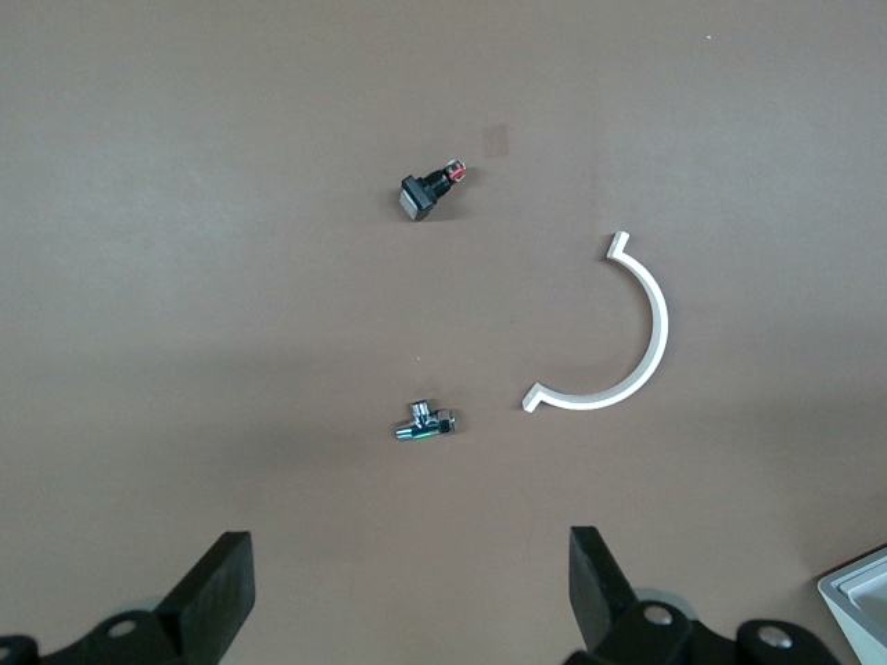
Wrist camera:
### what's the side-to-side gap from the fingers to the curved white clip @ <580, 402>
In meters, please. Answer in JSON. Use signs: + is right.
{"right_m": 0.138}

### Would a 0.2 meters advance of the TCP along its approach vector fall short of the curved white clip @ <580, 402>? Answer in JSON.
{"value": true}

